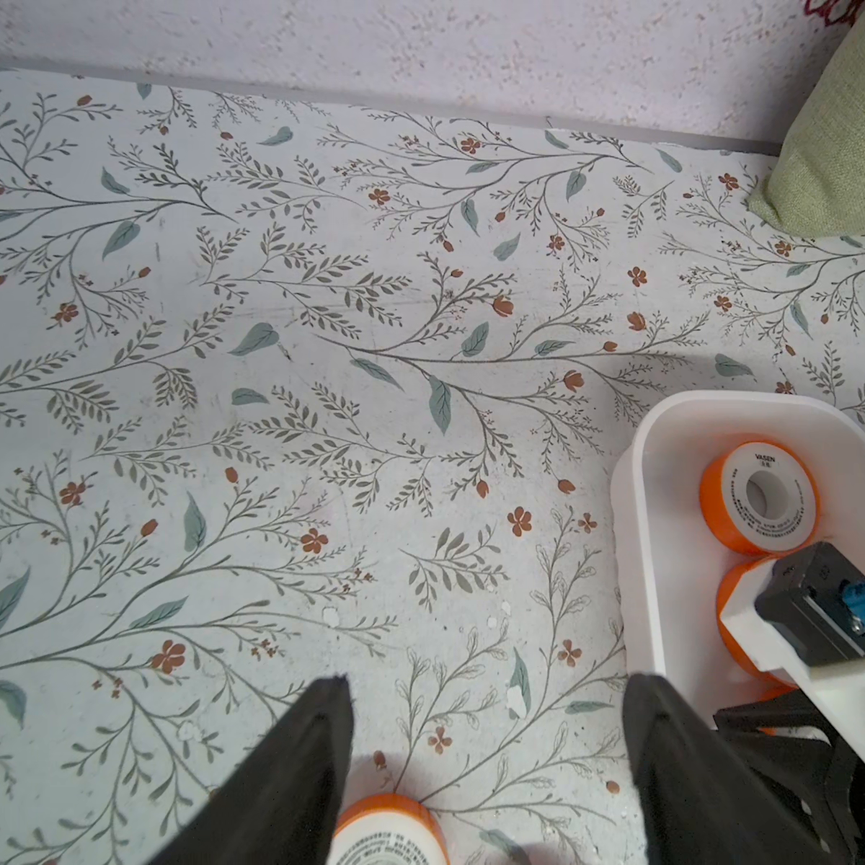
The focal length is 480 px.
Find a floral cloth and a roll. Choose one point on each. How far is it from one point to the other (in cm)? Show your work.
Floral cloth: pixel (267, 362), depth ≈ 31.6 cm
Roll: pixel (757, 494), depth ≈ 32.2 cm
Difference across the image ≈ 33.3 cm
Depth difference = 32.2 - 31.6 = 0.6 cm
Total distance = sqrt(difference across the image^2 + depth difference^2) = sqrt(33.3^2 + 0.6^2) = 33.3 cm
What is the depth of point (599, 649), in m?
0.292
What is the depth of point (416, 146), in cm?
38.8
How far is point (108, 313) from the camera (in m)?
0.309
